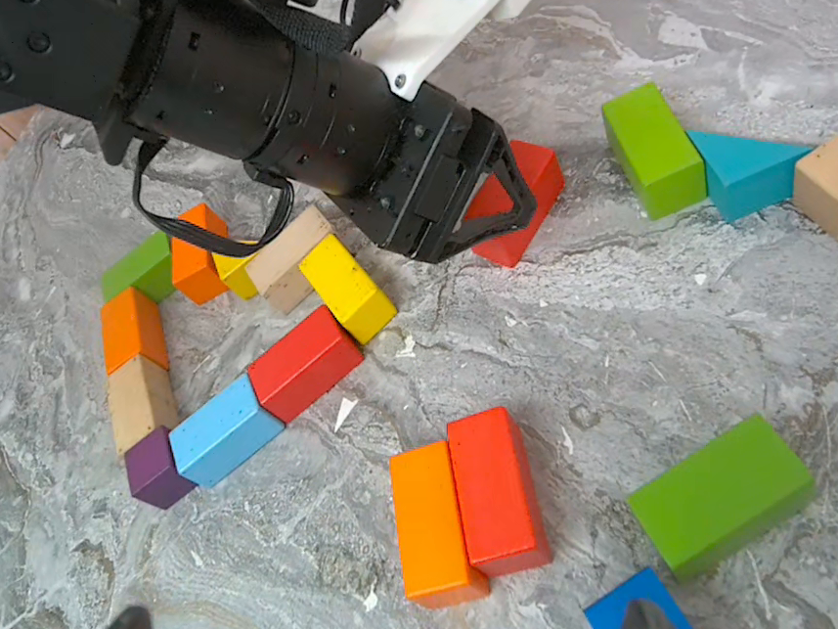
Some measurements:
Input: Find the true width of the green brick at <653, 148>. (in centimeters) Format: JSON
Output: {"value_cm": 3.5}
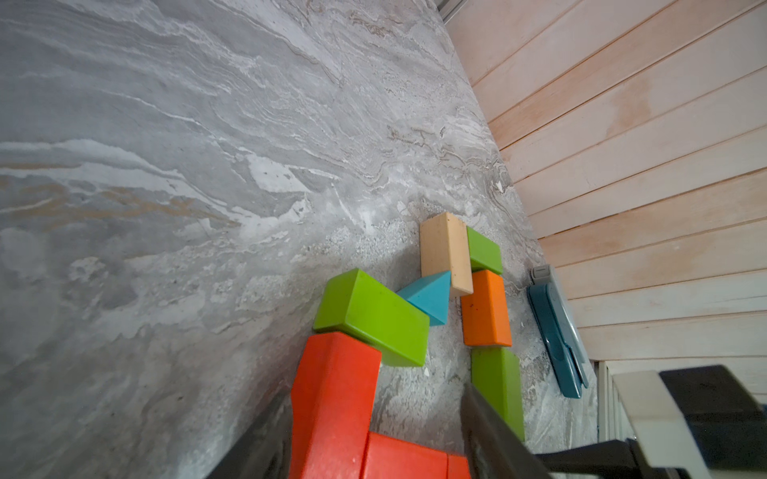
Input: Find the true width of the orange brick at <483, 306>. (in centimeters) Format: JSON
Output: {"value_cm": 4.0}
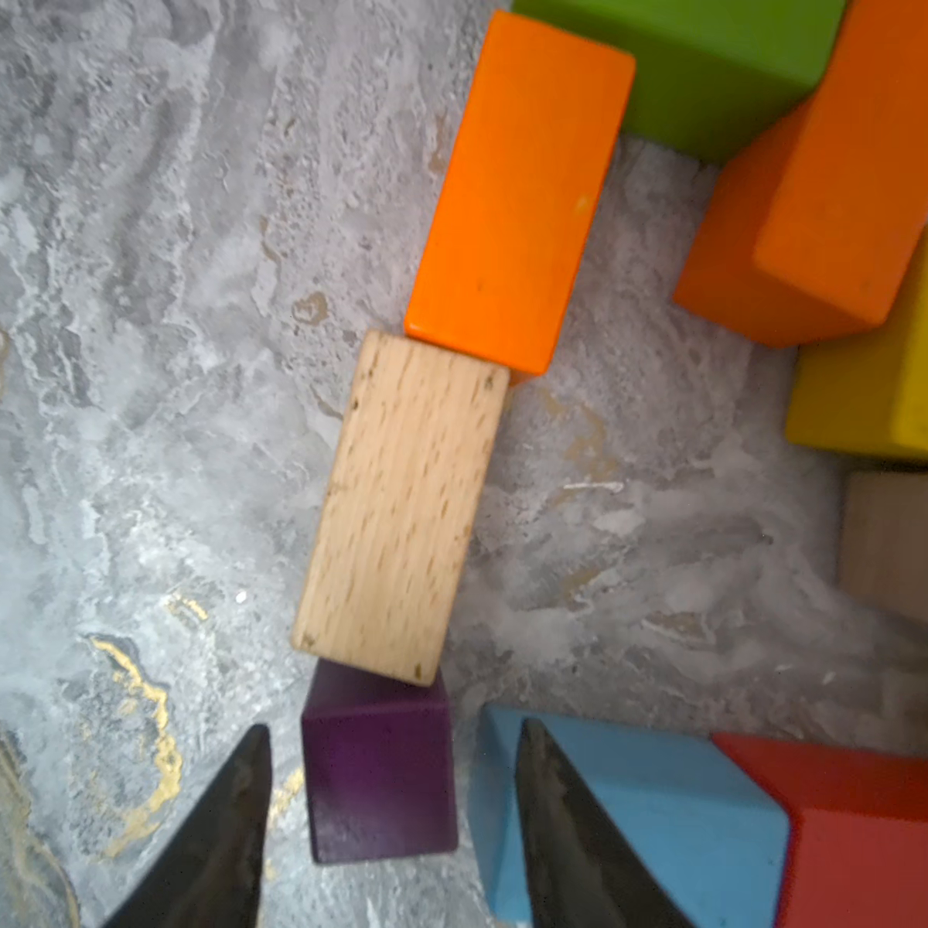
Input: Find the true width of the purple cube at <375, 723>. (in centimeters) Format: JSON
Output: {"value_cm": 2.8}
